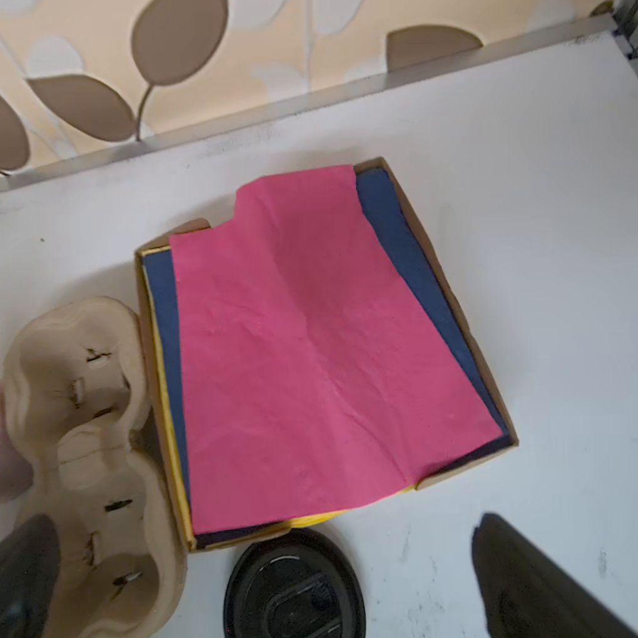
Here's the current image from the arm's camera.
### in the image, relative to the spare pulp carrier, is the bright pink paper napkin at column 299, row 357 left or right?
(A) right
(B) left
A

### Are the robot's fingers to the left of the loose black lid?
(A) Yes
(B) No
A

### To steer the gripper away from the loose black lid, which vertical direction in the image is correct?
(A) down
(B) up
B

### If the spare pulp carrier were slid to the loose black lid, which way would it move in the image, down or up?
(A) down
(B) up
A

